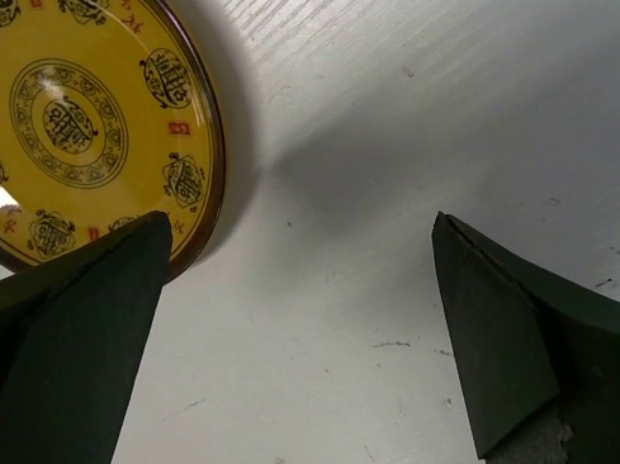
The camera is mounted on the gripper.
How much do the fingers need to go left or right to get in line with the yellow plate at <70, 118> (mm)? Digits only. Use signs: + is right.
-96

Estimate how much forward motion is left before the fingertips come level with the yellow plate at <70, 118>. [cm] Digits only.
6.0

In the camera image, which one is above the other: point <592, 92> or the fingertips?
point <592, 92>

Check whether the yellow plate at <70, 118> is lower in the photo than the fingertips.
no

